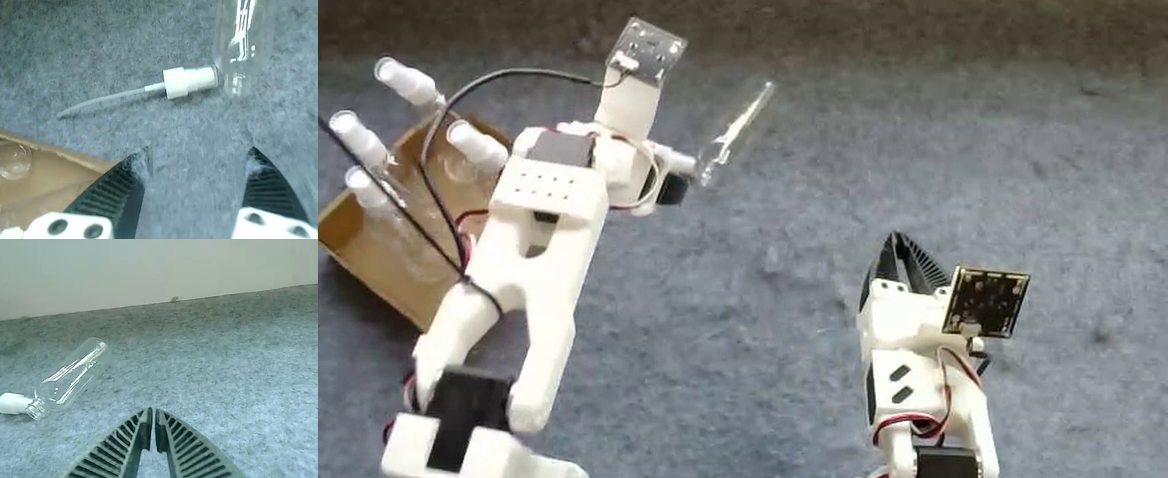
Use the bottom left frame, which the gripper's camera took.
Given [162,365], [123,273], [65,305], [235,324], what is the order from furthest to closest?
[65,305], [123,273], [235,324], [162,365]

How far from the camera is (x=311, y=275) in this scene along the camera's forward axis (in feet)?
1.370

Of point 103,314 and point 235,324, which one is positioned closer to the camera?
point 235,324

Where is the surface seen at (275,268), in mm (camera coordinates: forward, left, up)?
(412, -189, 146)

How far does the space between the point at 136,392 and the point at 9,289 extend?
31.3 centimetres

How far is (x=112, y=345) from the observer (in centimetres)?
36.7

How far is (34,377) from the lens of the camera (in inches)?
13.15

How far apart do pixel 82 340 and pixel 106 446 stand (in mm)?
309

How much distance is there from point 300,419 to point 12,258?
45.4cm

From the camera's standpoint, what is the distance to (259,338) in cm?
33.2

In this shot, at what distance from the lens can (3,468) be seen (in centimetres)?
23.5

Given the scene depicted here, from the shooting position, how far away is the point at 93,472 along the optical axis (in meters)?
0.084

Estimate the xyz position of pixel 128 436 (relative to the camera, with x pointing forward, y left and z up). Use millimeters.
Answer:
(109, 13, -33)

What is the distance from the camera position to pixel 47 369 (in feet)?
1.130

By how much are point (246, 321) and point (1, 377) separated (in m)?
0.342

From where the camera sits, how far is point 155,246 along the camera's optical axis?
1.304 feet

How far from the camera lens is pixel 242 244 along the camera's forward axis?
1.285 ft

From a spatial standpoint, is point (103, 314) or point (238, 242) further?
point (103, 314)

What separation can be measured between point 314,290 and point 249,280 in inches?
4.12

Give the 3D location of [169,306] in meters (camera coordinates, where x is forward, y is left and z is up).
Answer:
(0.431, -0.018, 0.086)

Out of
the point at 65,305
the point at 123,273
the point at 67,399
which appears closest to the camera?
the point at 67,399

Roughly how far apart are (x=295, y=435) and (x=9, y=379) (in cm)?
33.5

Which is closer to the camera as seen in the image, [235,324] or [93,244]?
[235,324]
